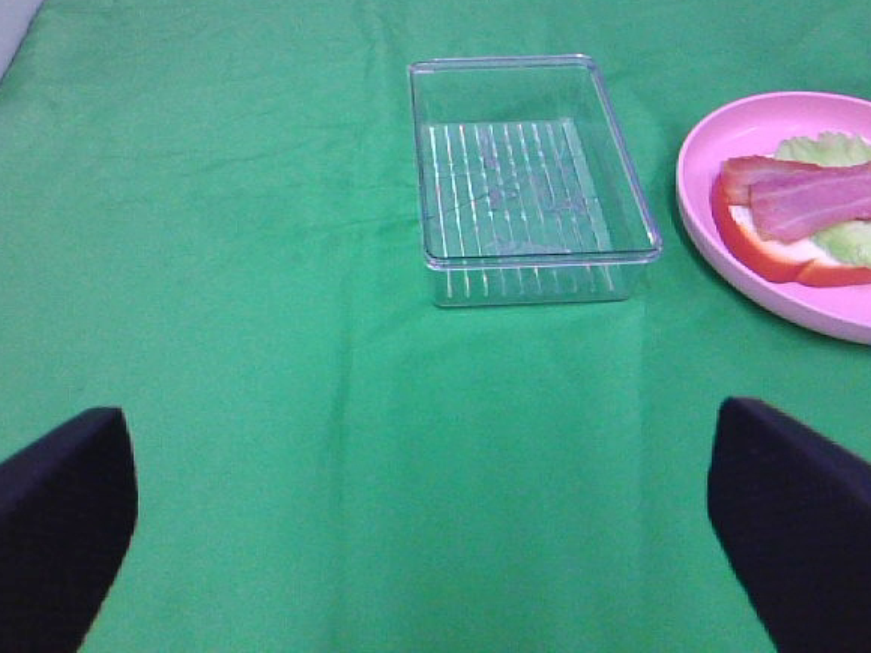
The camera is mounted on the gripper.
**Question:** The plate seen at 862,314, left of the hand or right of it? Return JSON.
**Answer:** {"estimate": "right"}

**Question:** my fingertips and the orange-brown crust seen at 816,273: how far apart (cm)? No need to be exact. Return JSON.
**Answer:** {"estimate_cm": 40}

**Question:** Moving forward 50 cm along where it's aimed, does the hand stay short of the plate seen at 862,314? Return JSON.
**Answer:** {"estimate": false}

